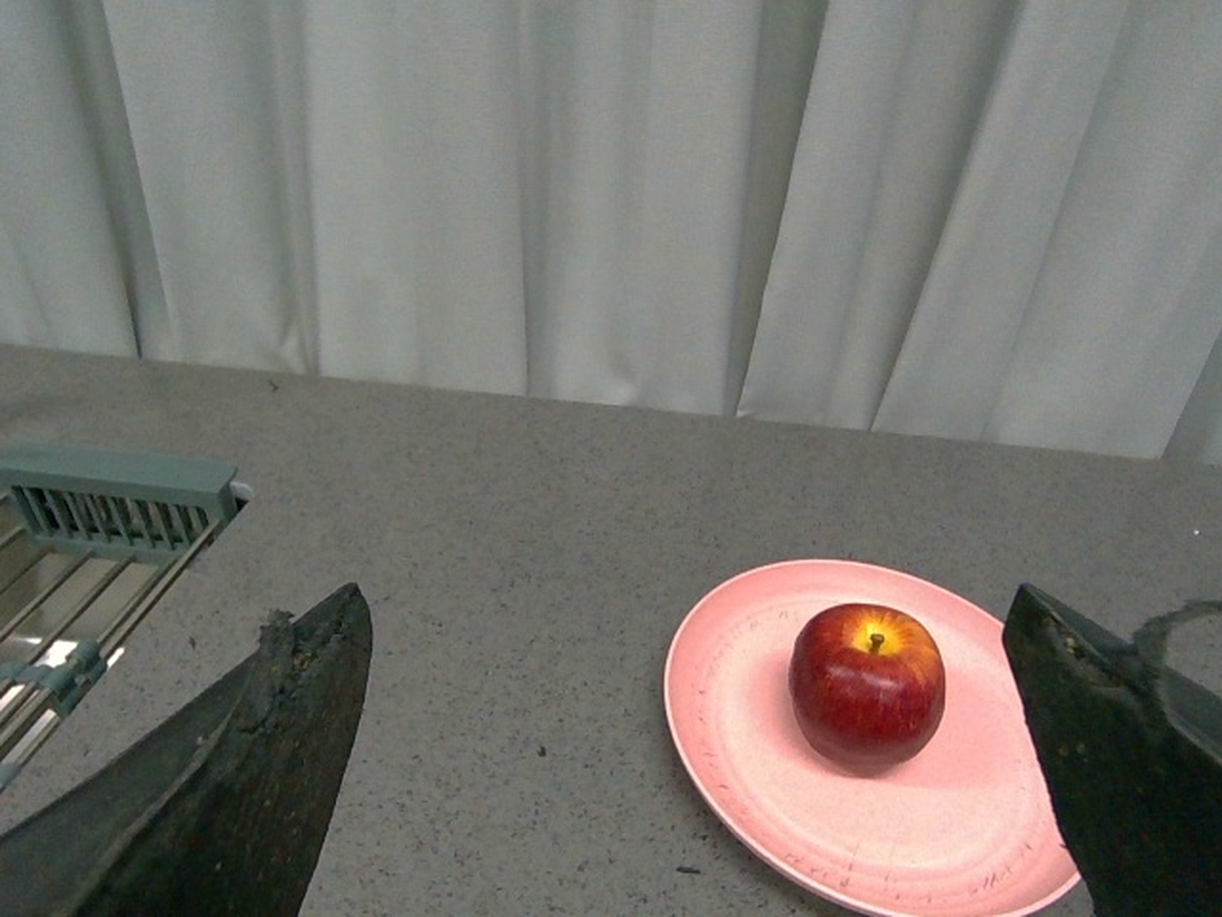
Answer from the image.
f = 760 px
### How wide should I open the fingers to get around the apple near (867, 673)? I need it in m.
Roughly 0.074 meters.

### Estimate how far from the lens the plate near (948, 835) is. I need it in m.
About 0.374 meters from the camera.

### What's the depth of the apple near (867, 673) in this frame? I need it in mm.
Roughly 367 millimeters.

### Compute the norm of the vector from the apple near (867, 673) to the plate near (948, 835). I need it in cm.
Roughly 9.3 centimeters in a straight line.

